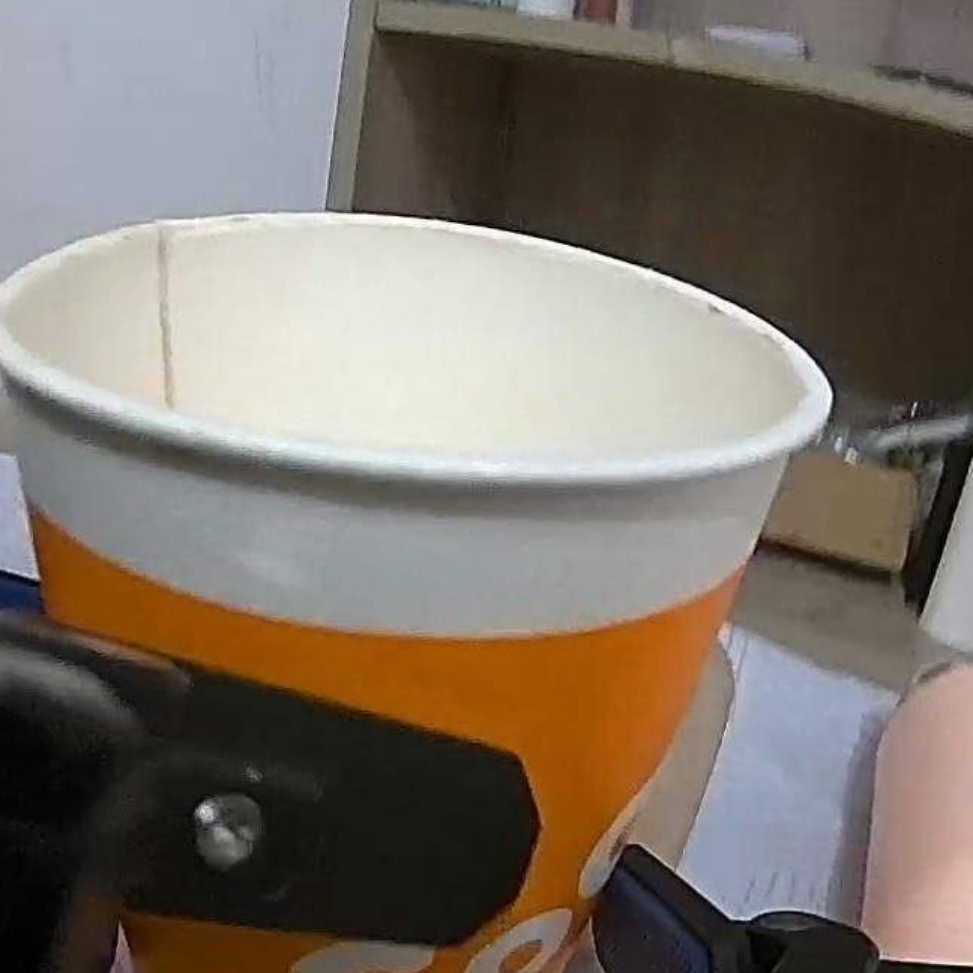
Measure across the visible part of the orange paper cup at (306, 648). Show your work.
Real span ≈ 6.6 cm
Endpoints: (32, 518), (634, 805)
Apparent span = sqrt((634 - 32)^2 + (805 - 518)^2) = 667 px
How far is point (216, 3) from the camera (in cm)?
101.0
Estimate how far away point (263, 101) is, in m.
1.026
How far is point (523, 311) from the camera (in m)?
0.134
